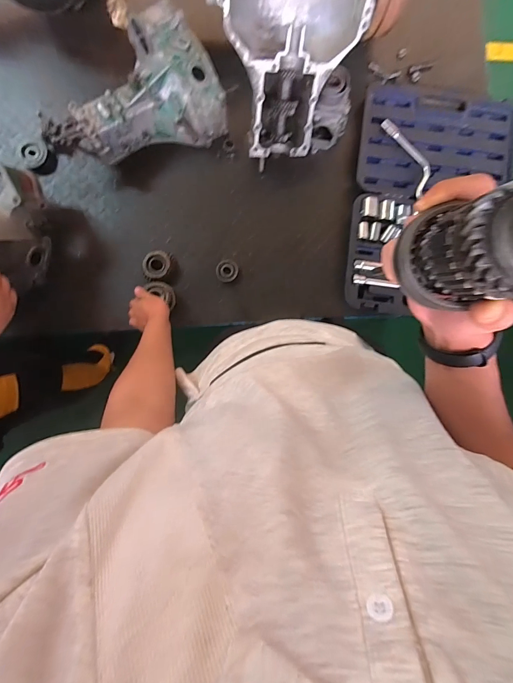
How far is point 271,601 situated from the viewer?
17.3 cm

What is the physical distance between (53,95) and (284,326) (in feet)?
2.635

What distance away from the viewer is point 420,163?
730 mm

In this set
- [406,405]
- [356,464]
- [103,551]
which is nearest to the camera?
[103,551]

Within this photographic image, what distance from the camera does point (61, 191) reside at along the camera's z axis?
2.397ft

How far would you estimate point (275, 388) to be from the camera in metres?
0.312

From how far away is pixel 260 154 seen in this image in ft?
2.213

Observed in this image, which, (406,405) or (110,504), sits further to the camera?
(406,405)

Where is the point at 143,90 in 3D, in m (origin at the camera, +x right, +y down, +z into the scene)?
(-0.238, -0.534, 0.631)

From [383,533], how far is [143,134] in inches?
32.51

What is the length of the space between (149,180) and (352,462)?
0.765 metres

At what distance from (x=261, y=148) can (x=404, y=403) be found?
61.5 centimetres

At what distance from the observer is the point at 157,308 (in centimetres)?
65.0

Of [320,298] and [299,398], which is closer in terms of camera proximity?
[299,398]

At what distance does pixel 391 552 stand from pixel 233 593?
8.7 centimetres

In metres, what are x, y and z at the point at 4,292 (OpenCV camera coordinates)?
(-0.388, -0.080, 0.496)

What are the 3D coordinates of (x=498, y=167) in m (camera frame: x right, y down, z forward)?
(0.580, -0.423, 0.742)

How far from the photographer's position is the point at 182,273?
2.490 ft

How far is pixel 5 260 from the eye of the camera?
615 millimetres

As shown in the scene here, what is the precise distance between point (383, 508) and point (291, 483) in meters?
0.057

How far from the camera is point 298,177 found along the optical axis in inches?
29.59

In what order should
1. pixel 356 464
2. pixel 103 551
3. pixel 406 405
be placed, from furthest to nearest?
pixel 406 405 > pixel 356 464 > pixel 103 551
